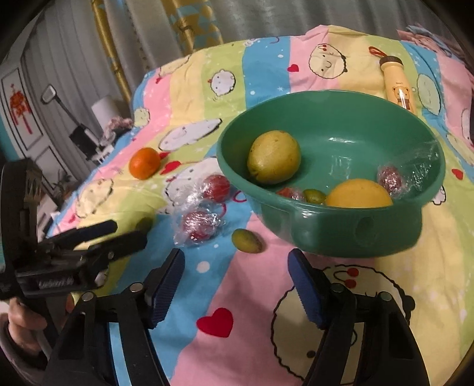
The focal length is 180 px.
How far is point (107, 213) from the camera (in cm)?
27.3
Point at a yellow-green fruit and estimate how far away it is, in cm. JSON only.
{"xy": [274, 160], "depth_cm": 17.5}
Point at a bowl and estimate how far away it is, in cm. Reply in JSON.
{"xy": [346, 133], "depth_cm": 20.0}
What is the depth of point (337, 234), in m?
0.07
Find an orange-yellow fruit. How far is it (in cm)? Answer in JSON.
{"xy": [358, 192], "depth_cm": 10.5}
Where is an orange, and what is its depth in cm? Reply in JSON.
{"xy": [145, 162], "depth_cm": 29.6}
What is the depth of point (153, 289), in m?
0.07
